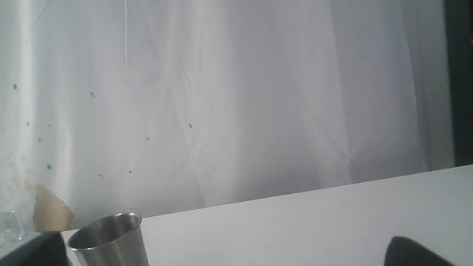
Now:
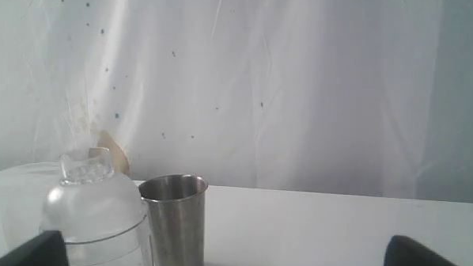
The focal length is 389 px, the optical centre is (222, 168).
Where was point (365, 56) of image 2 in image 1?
[274, 62]
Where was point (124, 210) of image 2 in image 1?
out of view
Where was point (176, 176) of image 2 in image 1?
[109, 217]
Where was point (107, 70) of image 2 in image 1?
[28, 123]
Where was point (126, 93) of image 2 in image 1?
[54, 143]
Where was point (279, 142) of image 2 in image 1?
[215, 159]
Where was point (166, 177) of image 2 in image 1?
[98, 222]
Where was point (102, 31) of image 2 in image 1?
[14, 86]
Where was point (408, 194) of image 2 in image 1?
[344, 181]
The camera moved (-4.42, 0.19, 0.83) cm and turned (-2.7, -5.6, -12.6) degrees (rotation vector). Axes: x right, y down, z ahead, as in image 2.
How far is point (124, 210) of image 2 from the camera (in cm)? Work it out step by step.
In image 1: out of view, so can't triangulate
Depth by eye ≈ 31.7 cm
